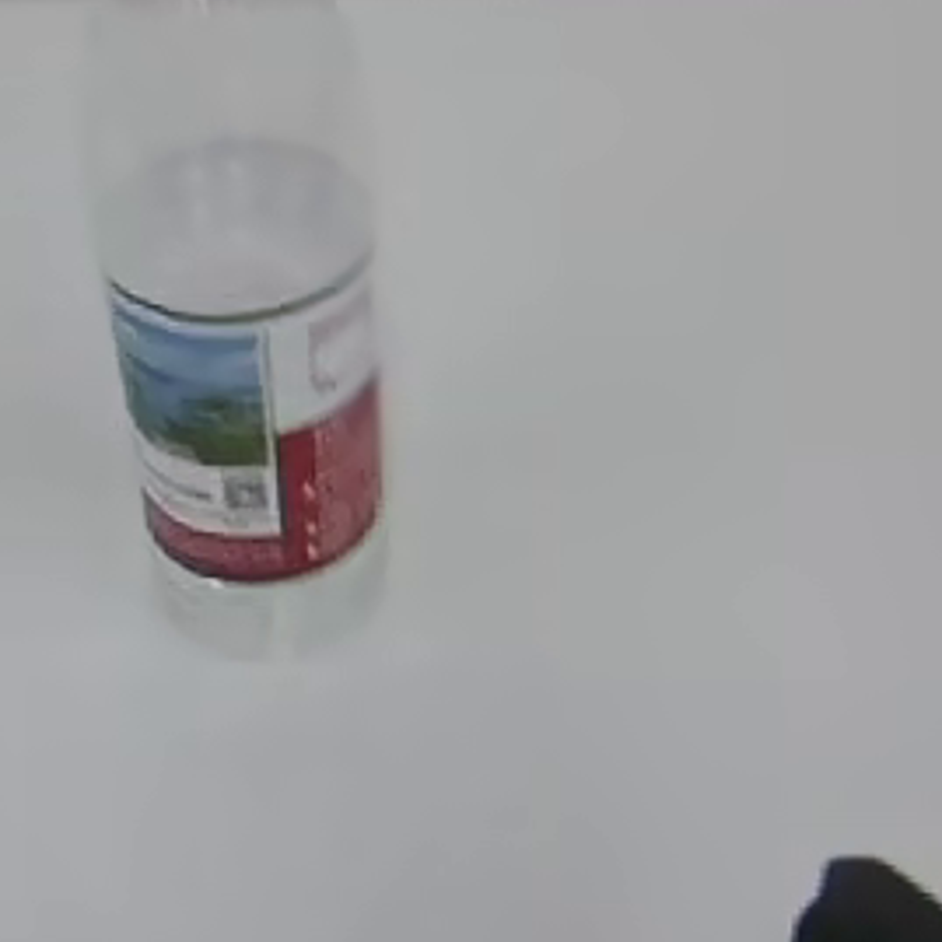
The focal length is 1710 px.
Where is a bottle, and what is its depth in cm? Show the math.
Position in the image: (222, 64)
Edges: (96, 227), (368, 209)
Apparent size = sqrt((368 - 96)^2 + (227 - 209)^2) = 273 px
Actual size ≈ 5.5 cm
Distance = focal length * actual size / apparent size = 1710 * 5.5 / 273 = 34.5 cm
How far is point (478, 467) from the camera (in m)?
0.466
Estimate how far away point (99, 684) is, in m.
0.419
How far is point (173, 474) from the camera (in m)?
0.386
